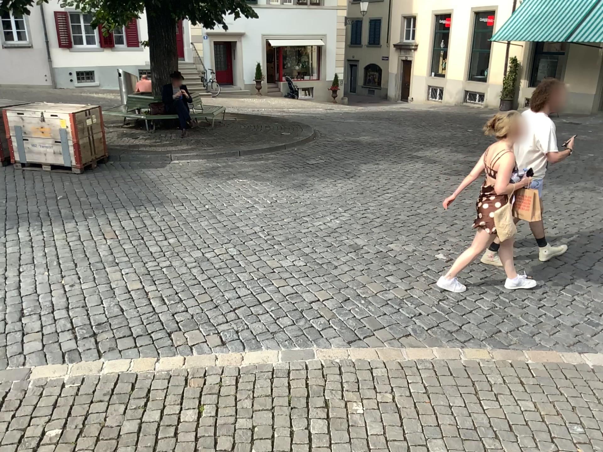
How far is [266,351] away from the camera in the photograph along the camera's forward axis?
373 cm

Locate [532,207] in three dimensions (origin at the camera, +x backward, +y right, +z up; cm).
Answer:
(-428, 202, 16)

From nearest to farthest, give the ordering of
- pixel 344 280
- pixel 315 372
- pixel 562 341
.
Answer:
1. pixel 315 372
2. pixel 562 341
3. pixel 344 280

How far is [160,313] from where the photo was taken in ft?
13.6

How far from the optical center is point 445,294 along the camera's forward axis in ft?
14.9

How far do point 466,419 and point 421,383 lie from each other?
15.9 inches

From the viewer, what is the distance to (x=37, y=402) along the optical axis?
3109 mm

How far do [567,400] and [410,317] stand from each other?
1.30m

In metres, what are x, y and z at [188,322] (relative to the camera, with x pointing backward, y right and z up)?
(-4.04, -0.87, -0.78)

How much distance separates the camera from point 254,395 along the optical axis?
10.6 ft

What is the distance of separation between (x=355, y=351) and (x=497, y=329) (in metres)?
1.22

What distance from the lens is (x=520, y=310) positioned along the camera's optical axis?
428 centimetres

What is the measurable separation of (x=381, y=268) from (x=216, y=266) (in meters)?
1.64

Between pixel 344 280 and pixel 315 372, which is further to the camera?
pixel 344 280

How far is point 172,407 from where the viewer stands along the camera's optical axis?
10.2 ft

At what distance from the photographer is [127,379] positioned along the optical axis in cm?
337

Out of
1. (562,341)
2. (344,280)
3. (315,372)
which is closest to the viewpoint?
(315,372)

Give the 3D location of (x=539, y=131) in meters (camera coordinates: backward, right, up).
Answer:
(-4.59, 2.23, 0.87)

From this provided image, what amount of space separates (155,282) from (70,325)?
2.81ft

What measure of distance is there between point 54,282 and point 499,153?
161 inches

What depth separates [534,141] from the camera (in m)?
4.60
